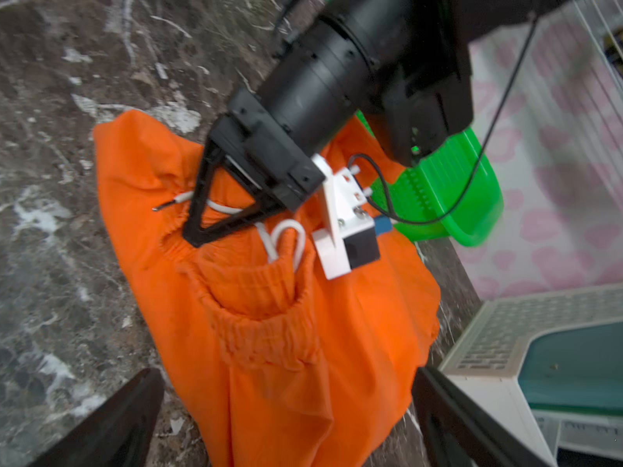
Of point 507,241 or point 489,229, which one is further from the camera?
point 507,241

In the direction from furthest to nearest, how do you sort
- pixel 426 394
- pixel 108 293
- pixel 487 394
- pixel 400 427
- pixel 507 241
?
pixel 507 241 > pixel 487 394 > pixel 400 427 > pixel 108 293 > pixel 426 394

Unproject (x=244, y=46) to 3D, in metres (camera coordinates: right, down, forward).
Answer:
(-0.092, -0.236, 0.347)

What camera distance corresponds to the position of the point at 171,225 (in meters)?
0.172

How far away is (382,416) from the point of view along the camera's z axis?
0.708ft

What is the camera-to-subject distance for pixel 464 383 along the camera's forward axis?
34.1 centimetres

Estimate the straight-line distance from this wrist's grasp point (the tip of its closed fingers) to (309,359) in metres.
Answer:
0.045

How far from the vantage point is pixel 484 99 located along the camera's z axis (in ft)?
1.597

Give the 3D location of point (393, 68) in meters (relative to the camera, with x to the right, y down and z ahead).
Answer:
(0.049, -0.095, 0.167)

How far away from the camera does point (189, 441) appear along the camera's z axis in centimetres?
17.4

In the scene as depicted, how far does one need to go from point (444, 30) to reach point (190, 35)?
276 millimetres

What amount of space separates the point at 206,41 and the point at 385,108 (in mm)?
260

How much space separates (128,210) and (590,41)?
0.604 meters

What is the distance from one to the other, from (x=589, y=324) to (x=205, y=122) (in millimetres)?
512

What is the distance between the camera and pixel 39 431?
13.1 centimetres

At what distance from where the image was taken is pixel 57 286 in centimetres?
15.4

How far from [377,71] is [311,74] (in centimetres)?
4.1

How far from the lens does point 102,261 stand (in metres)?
0.173

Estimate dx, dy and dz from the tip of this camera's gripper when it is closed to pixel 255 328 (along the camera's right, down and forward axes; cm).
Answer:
(-2.0, -0.6, 3.6)

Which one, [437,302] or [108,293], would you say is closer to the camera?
[108,293]

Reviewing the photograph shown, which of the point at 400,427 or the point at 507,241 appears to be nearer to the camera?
the point at 400,427

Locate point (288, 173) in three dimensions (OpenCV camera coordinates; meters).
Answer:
(-0.014, -0.031, 0.144)

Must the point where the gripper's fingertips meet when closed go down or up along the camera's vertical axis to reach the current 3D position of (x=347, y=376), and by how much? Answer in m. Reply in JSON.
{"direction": "down", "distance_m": 0.059}

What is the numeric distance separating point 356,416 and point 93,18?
15.73 inches

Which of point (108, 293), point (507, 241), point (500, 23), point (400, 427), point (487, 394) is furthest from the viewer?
point (507, 241)

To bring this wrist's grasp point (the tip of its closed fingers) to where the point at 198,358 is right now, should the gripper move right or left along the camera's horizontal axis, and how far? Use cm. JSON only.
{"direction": "left", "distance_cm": 6.6}

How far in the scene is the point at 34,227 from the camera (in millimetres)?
155
